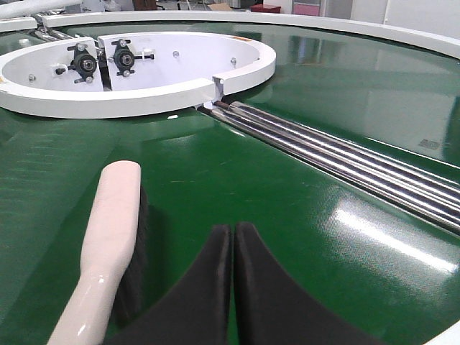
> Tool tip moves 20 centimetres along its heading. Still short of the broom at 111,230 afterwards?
nope
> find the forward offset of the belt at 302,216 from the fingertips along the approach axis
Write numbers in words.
twenty-two centimetres
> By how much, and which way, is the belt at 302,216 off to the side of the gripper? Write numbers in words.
eight centimetres right
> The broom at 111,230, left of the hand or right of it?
left
